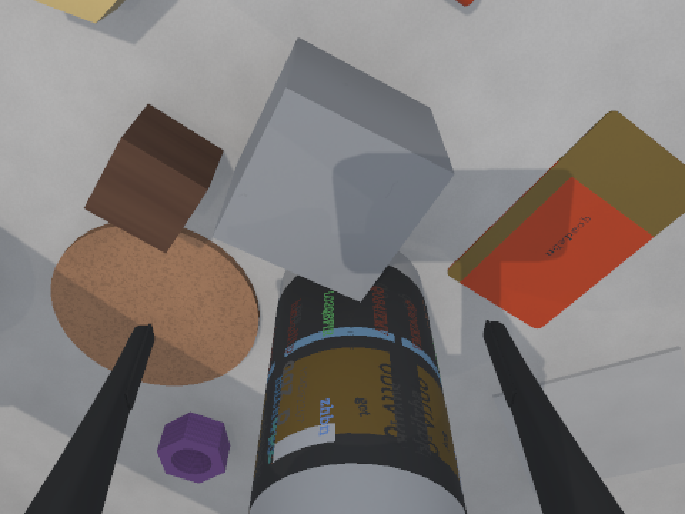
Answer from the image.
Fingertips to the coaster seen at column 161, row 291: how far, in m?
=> roughly 0.134 m
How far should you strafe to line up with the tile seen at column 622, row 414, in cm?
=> right by 15.1 cm
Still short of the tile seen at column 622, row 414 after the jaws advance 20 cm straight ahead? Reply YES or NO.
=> NO
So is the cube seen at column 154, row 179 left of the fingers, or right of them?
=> left
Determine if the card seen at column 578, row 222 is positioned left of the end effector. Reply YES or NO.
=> NO
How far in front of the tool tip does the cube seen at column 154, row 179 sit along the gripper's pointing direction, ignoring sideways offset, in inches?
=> roughly 2.7 in
